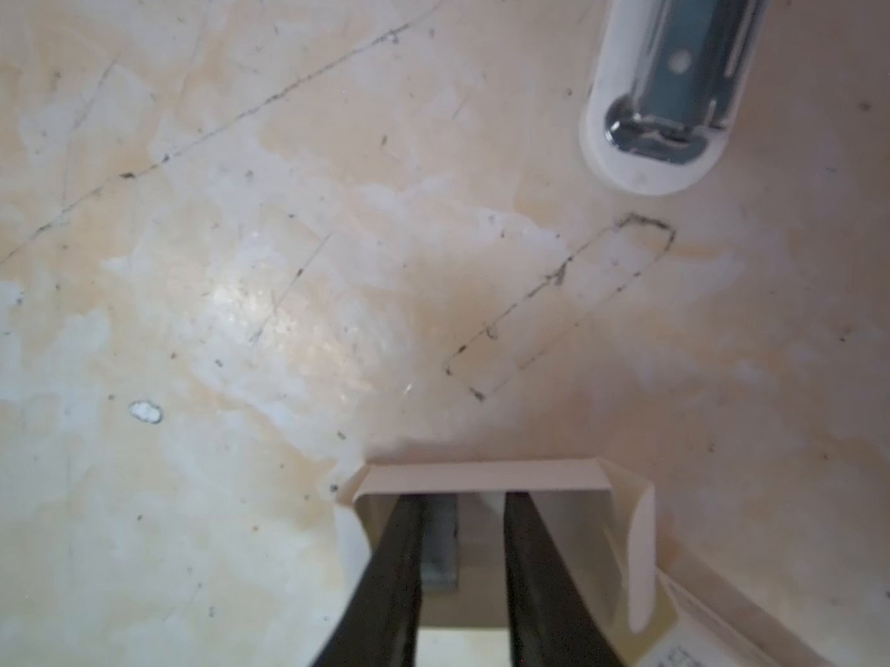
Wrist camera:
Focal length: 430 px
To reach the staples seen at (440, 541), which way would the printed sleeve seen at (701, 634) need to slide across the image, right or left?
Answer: Left
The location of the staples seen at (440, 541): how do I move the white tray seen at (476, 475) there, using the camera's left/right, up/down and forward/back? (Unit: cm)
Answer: Left 0.8 centimetres; down 1.1 centimetres; back 0.5 centimetres
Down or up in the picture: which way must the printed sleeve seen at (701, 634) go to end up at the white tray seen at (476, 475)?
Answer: Up
